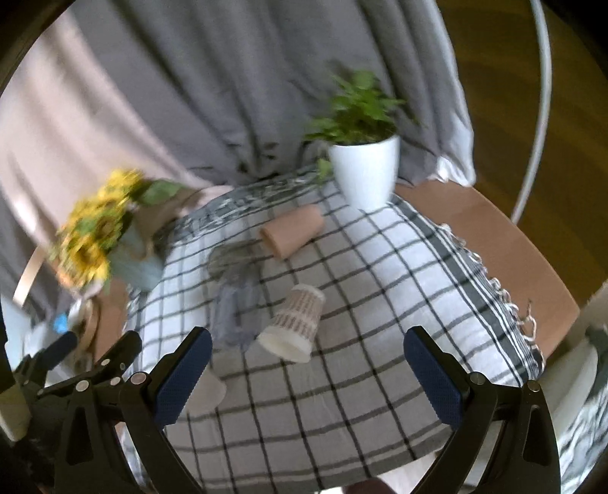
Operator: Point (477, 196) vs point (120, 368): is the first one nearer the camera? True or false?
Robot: false
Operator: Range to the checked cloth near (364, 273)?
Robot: 37.5 cm
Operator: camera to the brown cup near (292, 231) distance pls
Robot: 40.1 cm
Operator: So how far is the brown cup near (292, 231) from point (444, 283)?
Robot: 26.9 cm
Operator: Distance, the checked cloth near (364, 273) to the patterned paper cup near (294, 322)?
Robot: 15.5 cm
